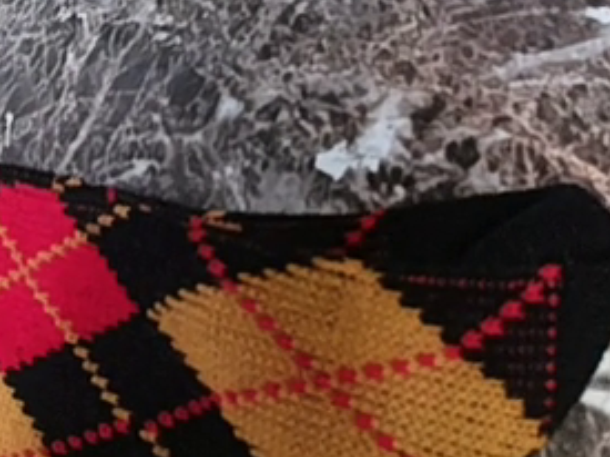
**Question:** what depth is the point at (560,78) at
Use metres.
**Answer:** 0.124 m

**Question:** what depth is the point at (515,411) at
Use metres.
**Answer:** 0.097 m

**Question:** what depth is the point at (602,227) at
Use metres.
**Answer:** 0.105 m

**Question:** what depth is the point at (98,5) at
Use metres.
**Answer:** 0.164 m

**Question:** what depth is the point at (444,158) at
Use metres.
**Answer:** 0.126 m

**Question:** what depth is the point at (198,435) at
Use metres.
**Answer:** 0.111 m

